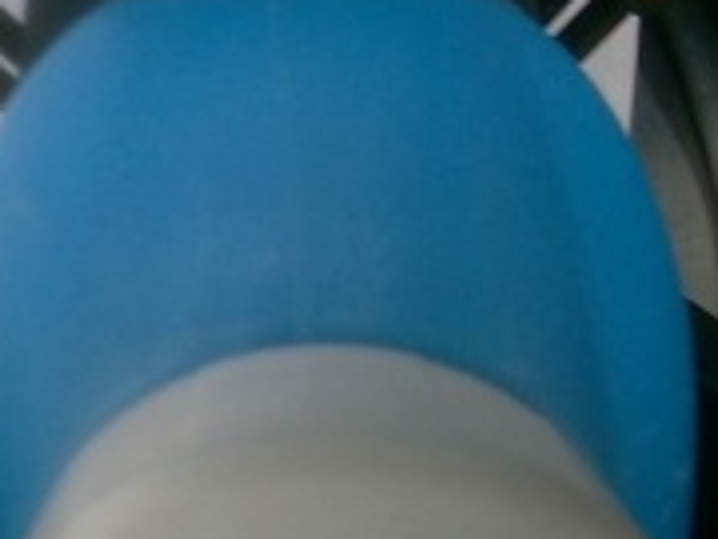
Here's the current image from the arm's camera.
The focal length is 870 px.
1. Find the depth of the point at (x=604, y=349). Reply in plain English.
Relative to the camera, the point at (x=604, y=349) sits at a depth of 79 millimeters.
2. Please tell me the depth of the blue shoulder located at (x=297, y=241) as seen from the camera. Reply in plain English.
The camera is separated from the blue shoulder located at (x=297, y=241) by 70 millimeters.
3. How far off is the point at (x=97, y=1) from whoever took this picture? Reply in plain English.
Along the camera's viewing axis, the point at (x=97, y=1) is 109 millimeters out.
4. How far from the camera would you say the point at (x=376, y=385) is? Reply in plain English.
The camera is separated from the point at (x=376, y=385) by 61 millimeters.
